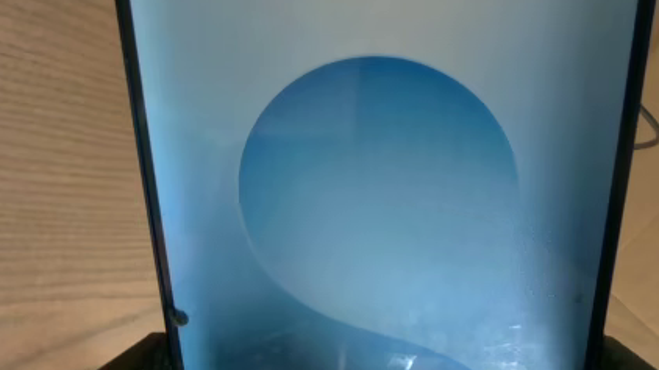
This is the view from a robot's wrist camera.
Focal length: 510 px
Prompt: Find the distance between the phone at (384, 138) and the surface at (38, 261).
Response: About 20.7 centimetres

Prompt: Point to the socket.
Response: Can't see any socket

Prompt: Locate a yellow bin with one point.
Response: Not visible

